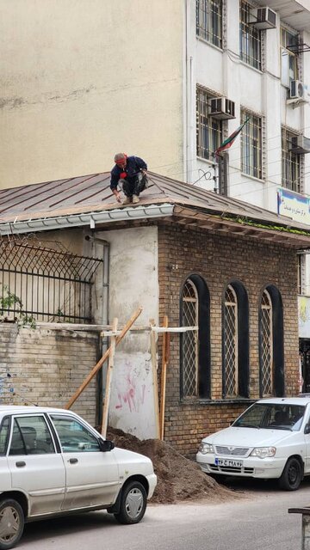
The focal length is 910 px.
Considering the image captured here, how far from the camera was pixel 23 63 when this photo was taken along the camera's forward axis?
2567 cm

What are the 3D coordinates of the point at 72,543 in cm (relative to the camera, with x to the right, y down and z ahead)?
(-86, 282, 952)

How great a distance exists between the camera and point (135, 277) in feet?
52.7

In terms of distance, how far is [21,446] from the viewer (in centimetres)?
945

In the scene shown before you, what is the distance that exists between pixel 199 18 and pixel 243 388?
36.1 feet

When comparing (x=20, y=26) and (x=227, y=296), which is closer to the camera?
(x=227, y=296)

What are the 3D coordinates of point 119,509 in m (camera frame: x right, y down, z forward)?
(-0.42, 2.74, 10.59)

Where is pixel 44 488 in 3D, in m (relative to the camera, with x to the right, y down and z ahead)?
(-1.15, 2.23, 9.45)

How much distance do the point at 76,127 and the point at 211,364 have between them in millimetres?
9771

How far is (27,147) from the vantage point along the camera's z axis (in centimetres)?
2506

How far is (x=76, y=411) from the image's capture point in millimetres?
15398

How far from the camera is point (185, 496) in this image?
12.8 meters

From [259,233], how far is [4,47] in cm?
1264

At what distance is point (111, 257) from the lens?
1653 cm

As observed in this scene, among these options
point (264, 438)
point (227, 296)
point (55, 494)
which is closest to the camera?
point (55, 494)

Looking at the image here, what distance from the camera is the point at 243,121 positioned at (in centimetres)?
2589

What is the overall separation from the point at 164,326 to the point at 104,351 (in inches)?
57.9

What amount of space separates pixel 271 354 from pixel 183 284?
3.86m

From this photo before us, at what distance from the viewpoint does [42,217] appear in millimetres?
15930

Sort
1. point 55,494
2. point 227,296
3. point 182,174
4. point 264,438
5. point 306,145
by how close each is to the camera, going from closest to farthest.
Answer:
1. point 55,494
2. point 264,438
3. point 227,296
4. point 182,174
5. point 306,145

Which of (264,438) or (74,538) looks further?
(264,438)

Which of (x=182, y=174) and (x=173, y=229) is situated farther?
(x=182, y=174)

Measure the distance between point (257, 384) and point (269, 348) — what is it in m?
1.21
